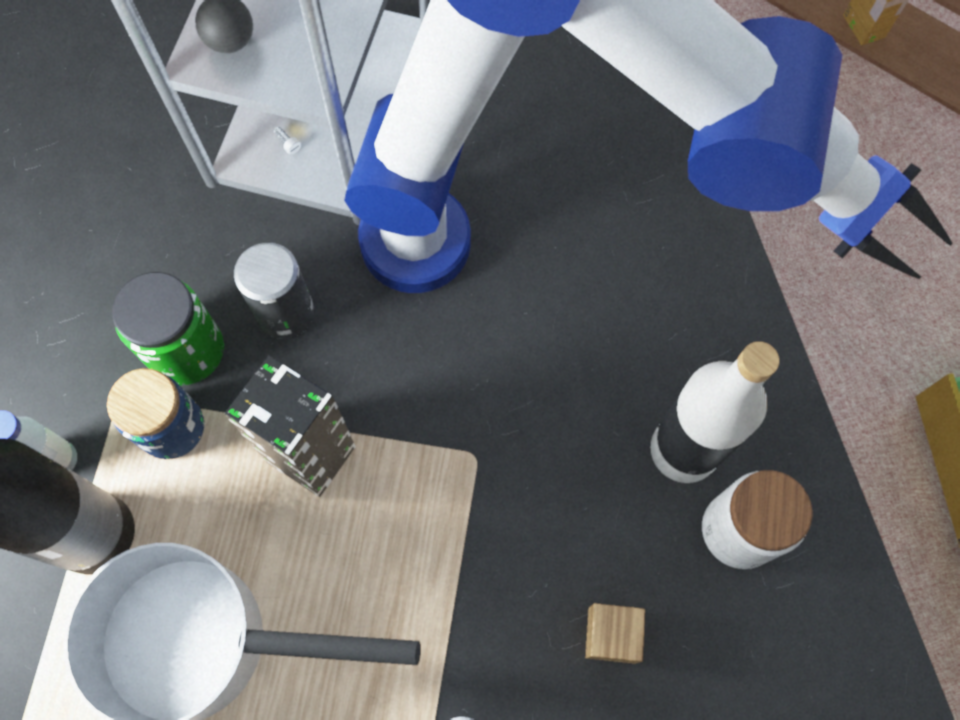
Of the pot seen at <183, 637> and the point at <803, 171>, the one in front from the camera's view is the point at <803, 171>.
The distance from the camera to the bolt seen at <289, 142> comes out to 46.0 inches.
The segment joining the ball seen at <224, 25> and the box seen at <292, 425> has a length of 15.7 inches.
